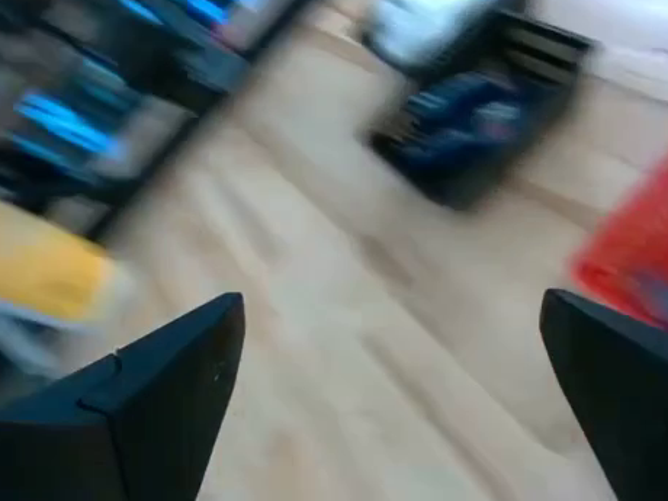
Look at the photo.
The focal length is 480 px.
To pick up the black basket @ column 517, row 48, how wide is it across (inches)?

about 5.9 inches

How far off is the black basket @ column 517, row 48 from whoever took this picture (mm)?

about 384 millimetres

